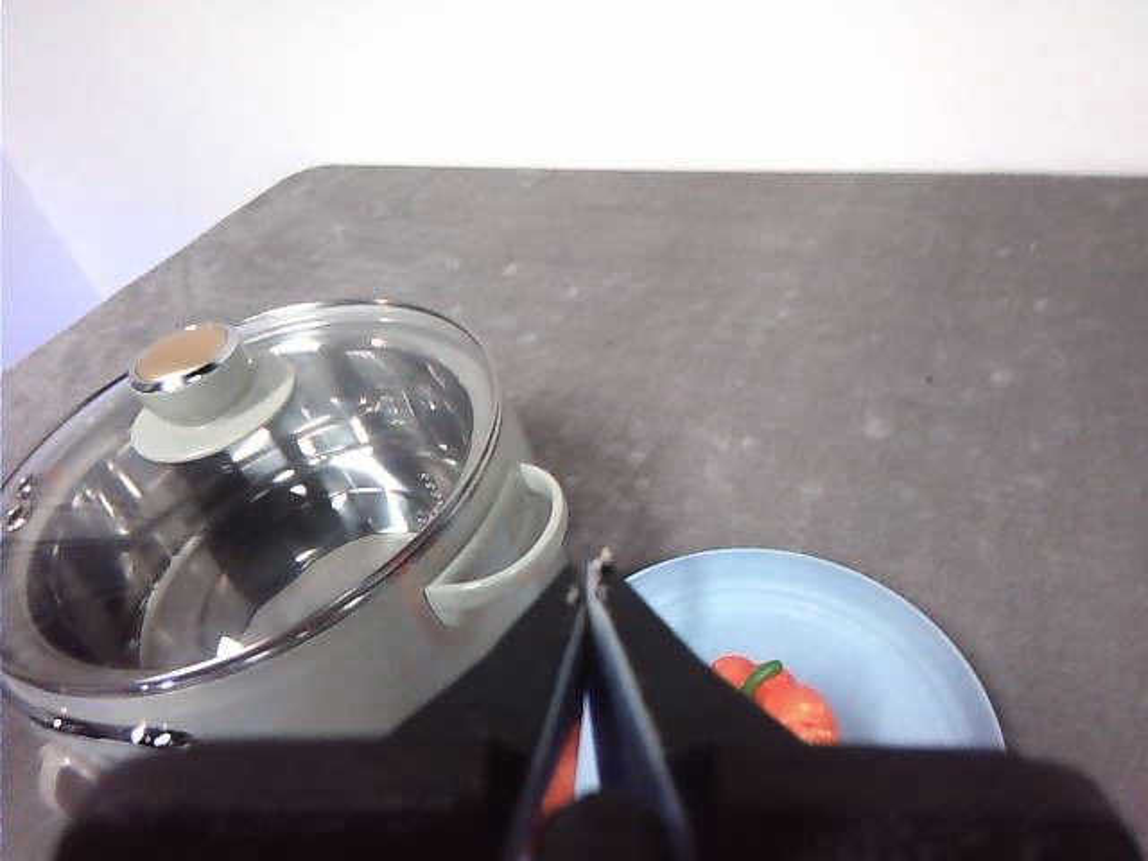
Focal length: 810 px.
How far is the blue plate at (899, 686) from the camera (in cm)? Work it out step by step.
True span ≈ 16.0 cm
Edge pixels: (678, 558), (1004, 744)
Apparent span = √((1004 - 678)² + (744 - 558)²) = 375 px
Distance = focal length · true span / apparent span = 810 · 16.0 / 375 = 34.6 cm
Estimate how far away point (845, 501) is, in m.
0.45
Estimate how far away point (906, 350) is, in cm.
53.4
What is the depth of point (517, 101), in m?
0.85
